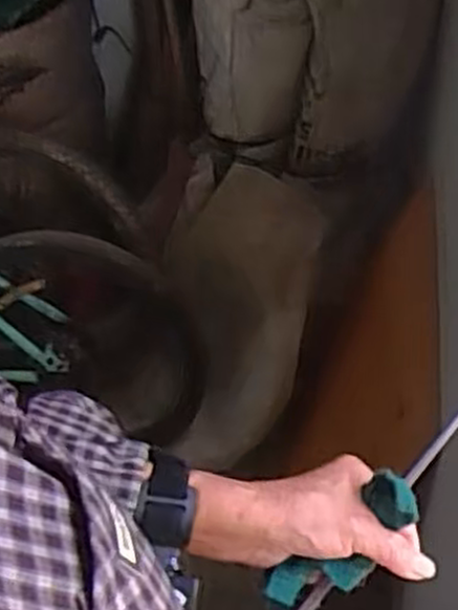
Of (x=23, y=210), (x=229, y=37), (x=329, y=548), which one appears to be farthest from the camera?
(x=23, y=210)

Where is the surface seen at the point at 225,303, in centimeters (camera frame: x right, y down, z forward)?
(-0.5, -0.3, 164.4)

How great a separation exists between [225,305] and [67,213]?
45.5 cm

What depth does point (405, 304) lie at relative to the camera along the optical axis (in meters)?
1.82

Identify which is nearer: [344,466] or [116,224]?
[344,466]

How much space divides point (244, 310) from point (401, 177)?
40.7cm

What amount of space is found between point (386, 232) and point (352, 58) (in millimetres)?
375

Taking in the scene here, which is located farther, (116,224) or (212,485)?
(116,224)

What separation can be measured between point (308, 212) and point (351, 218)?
0.12 metres

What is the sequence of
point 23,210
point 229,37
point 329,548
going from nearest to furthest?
1. point 329,548
2. point 229,37
3. point 23,210

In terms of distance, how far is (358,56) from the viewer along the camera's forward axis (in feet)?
5.04

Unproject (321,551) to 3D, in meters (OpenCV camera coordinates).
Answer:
(0.053, 0.141, 0.475)

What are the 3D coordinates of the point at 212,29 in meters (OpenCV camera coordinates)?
(-0.033, -0.558, 1.717)

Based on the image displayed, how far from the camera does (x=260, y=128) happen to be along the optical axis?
178.0 centimetres

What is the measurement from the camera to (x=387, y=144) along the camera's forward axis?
5.337ft

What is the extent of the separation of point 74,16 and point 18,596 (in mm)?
1719

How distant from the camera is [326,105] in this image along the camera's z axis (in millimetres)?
1627

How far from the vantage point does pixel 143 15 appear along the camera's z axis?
6.454 feet

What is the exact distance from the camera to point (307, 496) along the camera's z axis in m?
0.48

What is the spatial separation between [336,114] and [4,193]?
2.560ft

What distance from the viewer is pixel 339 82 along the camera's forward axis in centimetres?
158.8

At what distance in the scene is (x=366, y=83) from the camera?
156.9cm
